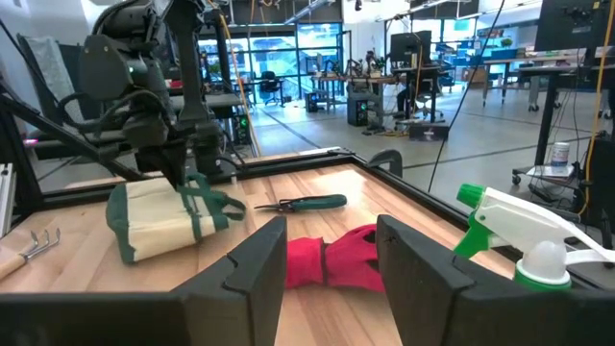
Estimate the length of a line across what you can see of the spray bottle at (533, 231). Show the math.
Physical size ≈ 4.6 cm
Endpoints: (515, 271), (544, 209)
Size in the image = √((544 − 515)² + (271 − 209)²) = 68 px
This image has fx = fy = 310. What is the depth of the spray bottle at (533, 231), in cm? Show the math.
Distance = focal length × physical size / size in the image = 310 × 4.6 / 68 = 21.0 cm
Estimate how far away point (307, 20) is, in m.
5.53
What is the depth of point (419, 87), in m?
4.81
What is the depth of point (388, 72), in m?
5.07
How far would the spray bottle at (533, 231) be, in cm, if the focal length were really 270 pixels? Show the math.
Distance = focal length × physical size / size in the image = 270 × 4.6 / 68 = 18.3 cm
